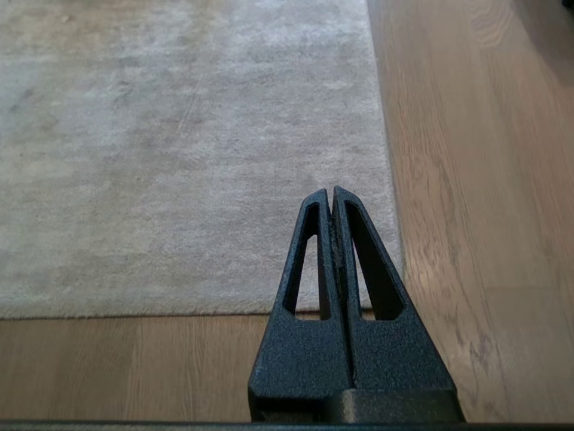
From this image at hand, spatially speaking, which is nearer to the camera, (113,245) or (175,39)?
(113,245)

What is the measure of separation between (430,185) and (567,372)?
408 mm

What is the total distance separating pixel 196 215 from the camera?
2.605 ft

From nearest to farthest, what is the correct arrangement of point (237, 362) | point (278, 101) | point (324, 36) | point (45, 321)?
point (237, 362), point (45, 321), point (278, 101), point (324, 36)

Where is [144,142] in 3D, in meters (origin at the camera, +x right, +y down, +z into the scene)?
(-0.324, -0.164, 0.886)

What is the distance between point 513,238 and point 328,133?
43.8cm

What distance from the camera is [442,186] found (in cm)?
79.5

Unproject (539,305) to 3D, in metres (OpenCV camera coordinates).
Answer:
(0.454, 0.162, 0.671)

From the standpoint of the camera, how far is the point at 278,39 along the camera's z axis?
101.6cm

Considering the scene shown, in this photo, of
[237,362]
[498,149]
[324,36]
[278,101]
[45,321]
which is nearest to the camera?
[237,362]

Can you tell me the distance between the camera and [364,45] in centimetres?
99.0

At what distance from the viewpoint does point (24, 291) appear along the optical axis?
742mm

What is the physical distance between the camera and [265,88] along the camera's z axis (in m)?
0.94

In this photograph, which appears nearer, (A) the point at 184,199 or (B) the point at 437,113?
(A) the point at 184,199

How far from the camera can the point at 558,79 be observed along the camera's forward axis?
0.91 metres

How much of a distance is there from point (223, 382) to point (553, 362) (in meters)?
0.56

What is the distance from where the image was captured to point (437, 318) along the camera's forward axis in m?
0.68

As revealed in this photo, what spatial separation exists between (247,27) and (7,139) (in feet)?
2.14

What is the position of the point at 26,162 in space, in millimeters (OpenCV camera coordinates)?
(-588, -119, 878)

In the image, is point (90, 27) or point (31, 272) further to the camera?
point (90, 27)

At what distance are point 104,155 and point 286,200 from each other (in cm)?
43.0

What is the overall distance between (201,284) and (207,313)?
0.184 ft

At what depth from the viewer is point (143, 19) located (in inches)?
42.64
